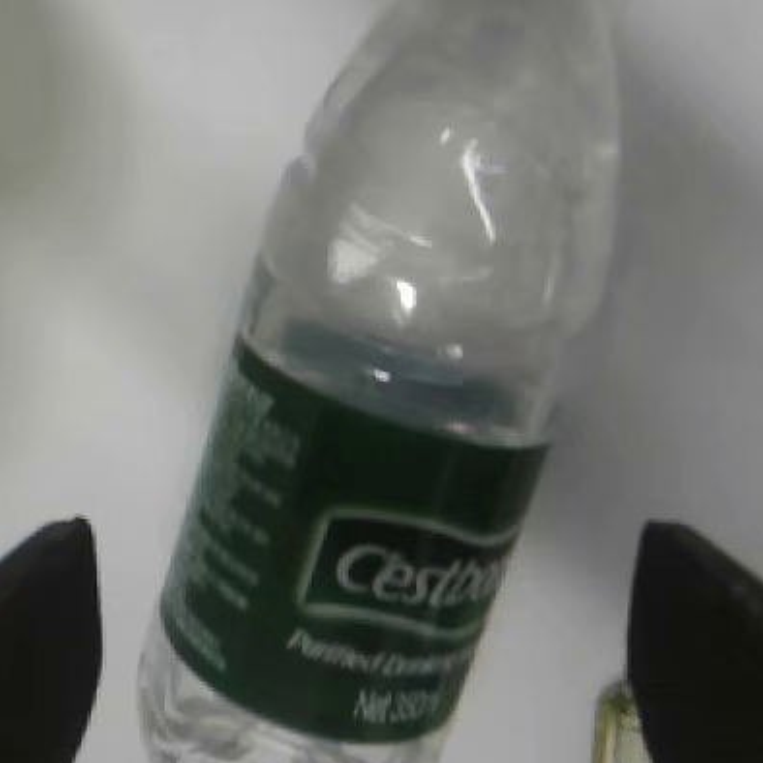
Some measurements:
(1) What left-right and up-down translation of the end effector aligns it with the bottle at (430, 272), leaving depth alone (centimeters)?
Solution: right 1.4 cm, up 2.3 cm
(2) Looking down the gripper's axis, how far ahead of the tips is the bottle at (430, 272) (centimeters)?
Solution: 6.1 cm
